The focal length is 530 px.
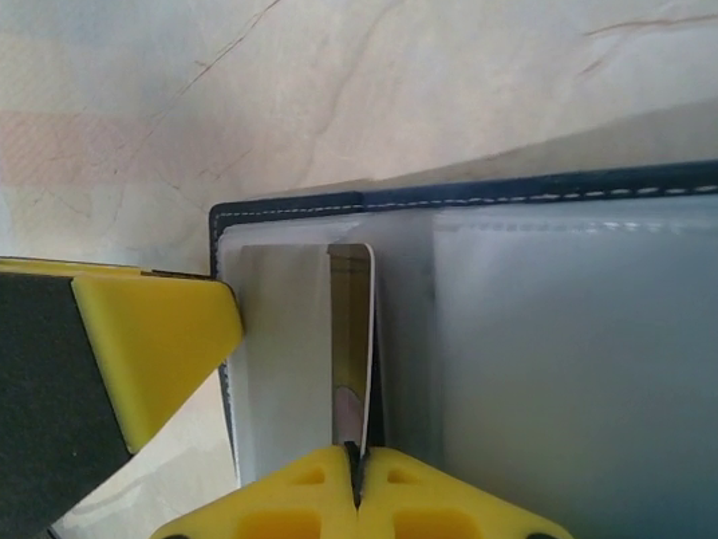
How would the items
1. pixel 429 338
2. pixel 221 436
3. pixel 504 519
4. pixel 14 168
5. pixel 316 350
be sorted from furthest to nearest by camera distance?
pixel 14 168 > pixel 221 436 > pixel 316 350 > pixel 429 338 > pixel 504 519

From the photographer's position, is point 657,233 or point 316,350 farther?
point 316,350

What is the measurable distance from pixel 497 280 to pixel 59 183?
0.23 meters

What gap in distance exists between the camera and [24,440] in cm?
9.2

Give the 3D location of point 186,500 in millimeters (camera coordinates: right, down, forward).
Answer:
(-66, 89, 198)

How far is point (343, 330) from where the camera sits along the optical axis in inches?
4.36

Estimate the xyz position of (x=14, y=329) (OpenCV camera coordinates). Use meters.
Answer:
(-0.061, 0.011, 0.092)

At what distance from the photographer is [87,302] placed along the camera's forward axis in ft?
0.32

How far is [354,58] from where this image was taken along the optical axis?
0.11 m

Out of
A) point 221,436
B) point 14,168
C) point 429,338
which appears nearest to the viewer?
point 429,338

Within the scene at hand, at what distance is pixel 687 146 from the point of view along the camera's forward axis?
0.07 metres

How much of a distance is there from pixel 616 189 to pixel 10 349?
103 millimetres

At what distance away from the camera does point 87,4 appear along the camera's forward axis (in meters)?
0.20

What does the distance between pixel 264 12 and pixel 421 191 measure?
62 mm

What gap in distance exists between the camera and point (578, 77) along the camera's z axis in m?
0.08

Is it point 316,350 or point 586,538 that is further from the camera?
point 316,350

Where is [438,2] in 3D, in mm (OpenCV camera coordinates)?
(14, -46, 91)

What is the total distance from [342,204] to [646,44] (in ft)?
0.20

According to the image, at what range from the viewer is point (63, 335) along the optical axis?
95 millimetres

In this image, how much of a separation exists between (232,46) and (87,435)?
0.322ft

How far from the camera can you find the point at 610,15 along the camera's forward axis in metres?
0.07

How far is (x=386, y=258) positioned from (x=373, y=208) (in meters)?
0.01
